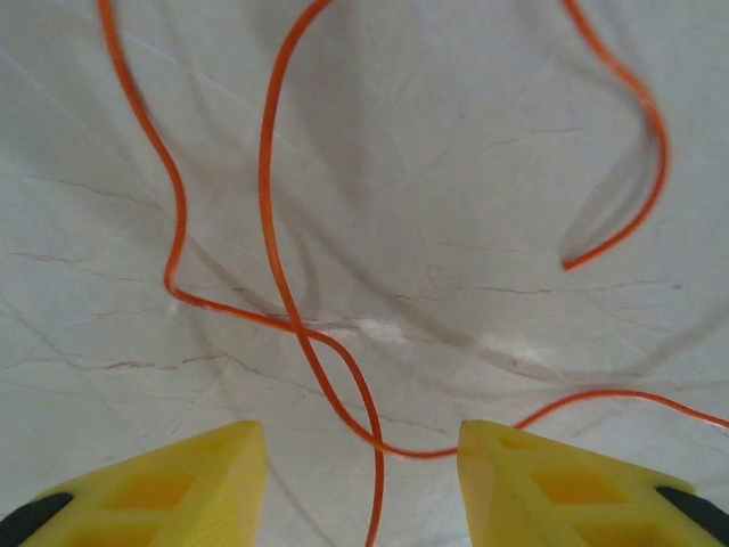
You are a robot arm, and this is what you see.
depth to the surface at (316, 163) = 0.086 m
the surface at (456, 430) z distance from camera = 0.115 m
distance from camera to the surface at (84, 424) = 0.109 m
farther of the surface at (455, 483) and the surface at (512, 64) = The surface at (455, 483)
the surface at (414, 72) z distance from camera = 0.080 m
distance from the surface at (455, 483) to the surface at (649, 46) = 0.111 m
